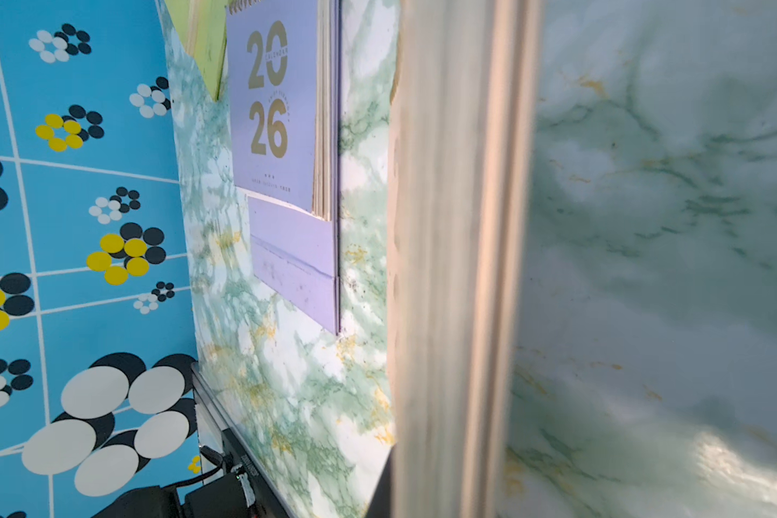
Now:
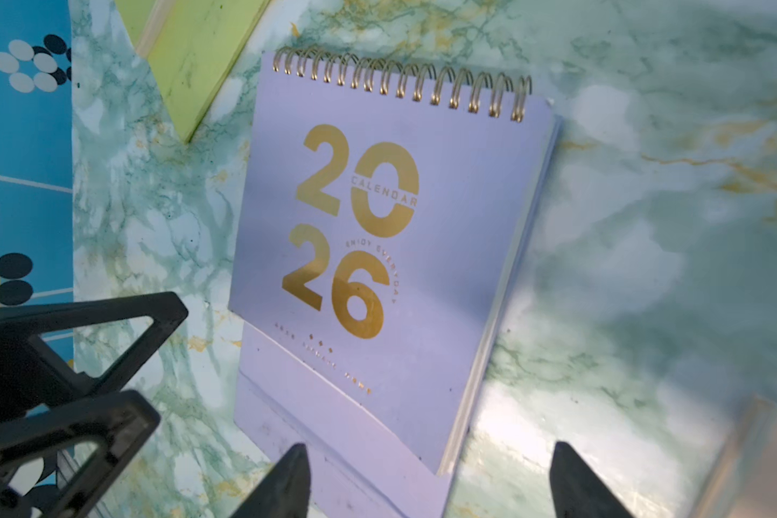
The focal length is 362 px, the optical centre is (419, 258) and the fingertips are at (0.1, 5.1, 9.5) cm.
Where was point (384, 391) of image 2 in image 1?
[293, 182]
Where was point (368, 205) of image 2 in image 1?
[272, 68]
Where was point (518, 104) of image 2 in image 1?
out of view
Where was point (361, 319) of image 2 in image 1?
[280, 144]
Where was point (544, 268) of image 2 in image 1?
[351, 60]
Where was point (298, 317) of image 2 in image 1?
[259, 166]
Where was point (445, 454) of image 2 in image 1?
[316, 198]
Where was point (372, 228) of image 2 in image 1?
[276, 81]
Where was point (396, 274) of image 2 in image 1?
[287, 102]
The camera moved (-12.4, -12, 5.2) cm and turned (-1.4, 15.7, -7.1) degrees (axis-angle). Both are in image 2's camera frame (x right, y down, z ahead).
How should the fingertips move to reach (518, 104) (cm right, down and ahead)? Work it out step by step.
In image 1: out of view, so can't triangulate
Depth by eye ~ 12.5 cm
Right of the camera ~ 3.4 cm
Down from the camera ~ -5.0 cm
From the fingertips = (right, down, depth) - fingertips = (3.4, -5.0, 12.5) - (0.1, 5.1, 9.5) = (3.3, -10.1, 3.0) cm
Is that point where the fingertips would close? no
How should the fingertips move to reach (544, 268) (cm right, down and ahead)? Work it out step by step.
In image 1: (351, 60)
Lens distortion: small
Without the rotation = (351, 60) rotated by (1.4, -15.7, 7.1) degrees = (268, 16)
Parallax in x = 268 - 544 = -276 px
Pixels from centre = 268 - 419 = -151 px
Depth = (focal length * move right - pixels from centre * move ahead) / parallax = (362 * (-12.4) - (-151) * 5.2) / (-276) = (-4488.8 - (-785.2)) / (-276) = -3703.6 / (-276) = 13.4 cm
Right of the camera = (x - centre x) * depth / focal length = (544 - 419) * 13.4 / 362 = 4.6 cm
Down from the camera = (y - centre y) * depth / focal length = (268 - 258) * 13.4 / 362 = 0.4 cm
From the fingertips = (right, down, depth) - fingertips = (4.6, 0.4, 13.4) - (0.1, 5.1, 9.5) = (4.5, -4.7, 3.9) cm
Is that point where the fingertips would close? no
